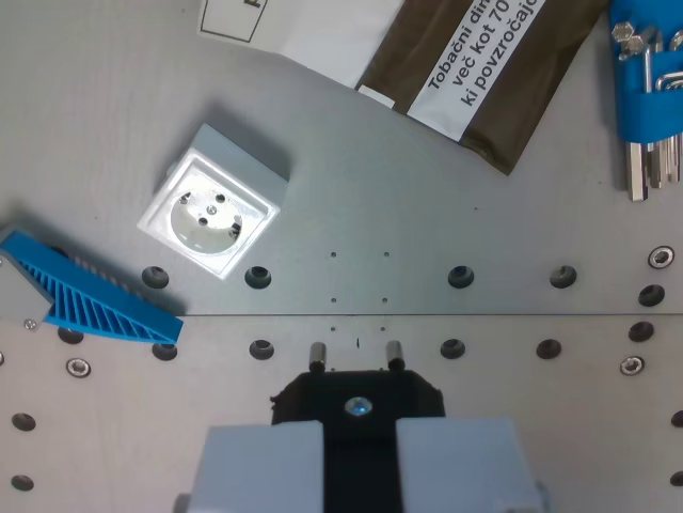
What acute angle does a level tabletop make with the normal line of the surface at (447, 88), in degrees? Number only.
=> 63
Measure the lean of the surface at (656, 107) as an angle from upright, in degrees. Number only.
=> 78
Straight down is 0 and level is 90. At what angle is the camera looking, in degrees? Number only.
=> 27
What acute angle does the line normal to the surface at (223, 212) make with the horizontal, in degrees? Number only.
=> 86
